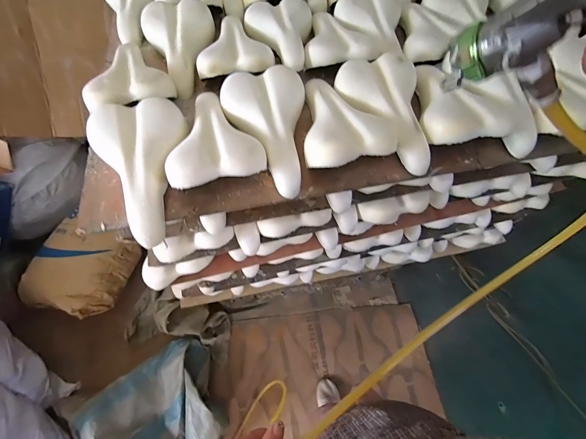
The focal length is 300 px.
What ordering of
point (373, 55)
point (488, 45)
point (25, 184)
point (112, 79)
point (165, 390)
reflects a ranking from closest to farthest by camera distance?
point (488, 45), point (112, 79), point (373, 55), point (165, 390), point (25, 184)

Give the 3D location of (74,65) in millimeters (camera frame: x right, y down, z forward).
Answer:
(-893, -631, 1214)

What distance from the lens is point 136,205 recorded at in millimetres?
464

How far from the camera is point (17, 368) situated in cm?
102.6

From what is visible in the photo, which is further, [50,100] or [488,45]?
[50,100]

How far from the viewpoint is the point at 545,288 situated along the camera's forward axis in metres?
1.273

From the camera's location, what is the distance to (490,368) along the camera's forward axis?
50.30 inches

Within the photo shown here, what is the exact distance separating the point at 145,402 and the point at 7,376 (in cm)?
44.9

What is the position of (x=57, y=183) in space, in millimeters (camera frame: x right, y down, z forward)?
(-998, -151, 1261)

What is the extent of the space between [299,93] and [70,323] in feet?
4.496

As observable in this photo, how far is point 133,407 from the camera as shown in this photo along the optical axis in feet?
3.390

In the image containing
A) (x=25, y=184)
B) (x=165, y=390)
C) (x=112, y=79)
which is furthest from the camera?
(x=25, y=184)

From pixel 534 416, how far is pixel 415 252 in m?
0.954

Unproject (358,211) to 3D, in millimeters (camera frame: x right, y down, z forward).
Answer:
(141, -18, 642)

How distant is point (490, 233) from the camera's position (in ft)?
3.076

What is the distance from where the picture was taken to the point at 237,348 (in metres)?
1.243

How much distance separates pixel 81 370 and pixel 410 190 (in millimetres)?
1420

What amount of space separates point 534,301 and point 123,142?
160.7 cm

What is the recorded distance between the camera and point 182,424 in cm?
103.2

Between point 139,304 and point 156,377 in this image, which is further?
point 139,304

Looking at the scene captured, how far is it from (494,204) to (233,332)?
106.4 cm

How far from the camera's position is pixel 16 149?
1.160 metres

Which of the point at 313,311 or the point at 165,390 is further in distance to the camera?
the point at 313,311
